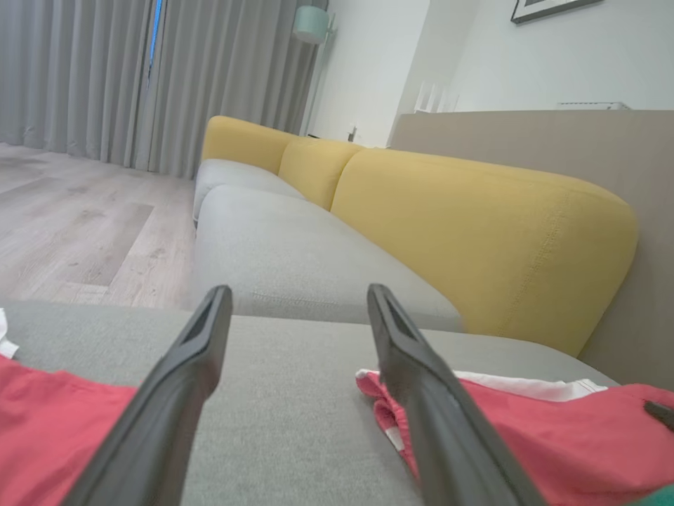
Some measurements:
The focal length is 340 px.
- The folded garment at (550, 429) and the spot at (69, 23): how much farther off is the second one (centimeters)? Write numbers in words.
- Two hundred twenty-nine centimetres
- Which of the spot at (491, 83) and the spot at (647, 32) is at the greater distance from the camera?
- The spot at (491, 83)
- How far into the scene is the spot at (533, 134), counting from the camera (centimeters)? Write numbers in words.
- One hundred seventeen centimetres
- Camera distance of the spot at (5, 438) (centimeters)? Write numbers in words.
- Sixteen centimetres
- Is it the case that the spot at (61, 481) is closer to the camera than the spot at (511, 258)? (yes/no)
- Yes
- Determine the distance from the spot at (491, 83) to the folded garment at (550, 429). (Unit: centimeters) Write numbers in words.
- One hundred eighty centimetres
